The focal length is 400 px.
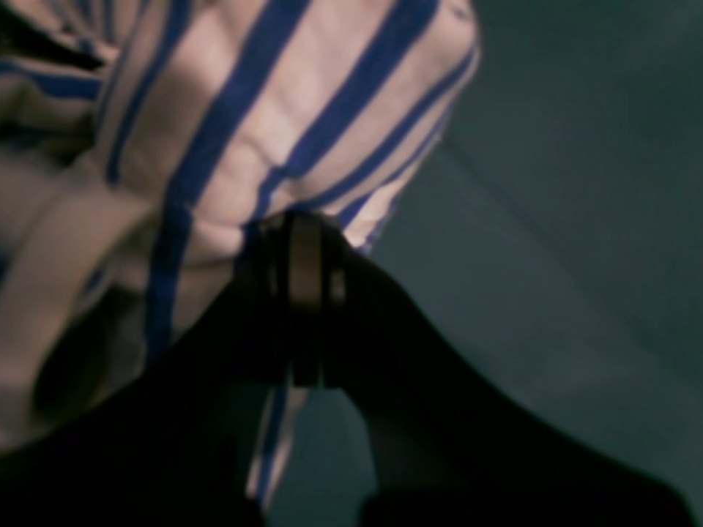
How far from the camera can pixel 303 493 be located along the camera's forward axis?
15.1cm

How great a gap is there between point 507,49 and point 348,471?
0.152 metres

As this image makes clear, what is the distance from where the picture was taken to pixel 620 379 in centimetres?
11.9

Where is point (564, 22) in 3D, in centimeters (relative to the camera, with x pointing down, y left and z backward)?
(-7.3, -6.4, -12.7)

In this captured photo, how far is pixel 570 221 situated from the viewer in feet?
0.410

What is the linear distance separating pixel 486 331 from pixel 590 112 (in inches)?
2.83

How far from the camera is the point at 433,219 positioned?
0.137 meters

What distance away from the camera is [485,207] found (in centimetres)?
13.2

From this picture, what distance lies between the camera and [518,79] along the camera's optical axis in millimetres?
131

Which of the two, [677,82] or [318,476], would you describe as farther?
[318,476]

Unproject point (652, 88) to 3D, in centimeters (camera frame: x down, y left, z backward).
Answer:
(-4.9, -8.4, -11.9)

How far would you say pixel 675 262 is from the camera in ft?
0.382

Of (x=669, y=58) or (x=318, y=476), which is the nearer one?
(x=669, y=58)

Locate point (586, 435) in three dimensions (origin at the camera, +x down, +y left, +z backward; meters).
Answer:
(0.050, -0.067, -0.122)

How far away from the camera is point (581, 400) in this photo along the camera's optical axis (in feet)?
0.401

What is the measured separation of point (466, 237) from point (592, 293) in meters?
0.038

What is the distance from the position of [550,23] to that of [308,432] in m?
0.159

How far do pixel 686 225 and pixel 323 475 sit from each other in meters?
0.138

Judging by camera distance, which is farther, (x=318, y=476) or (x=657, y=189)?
(x=318, y=476)

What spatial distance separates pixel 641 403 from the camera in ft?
0.386

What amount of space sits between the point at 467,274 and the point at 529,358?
31 mm
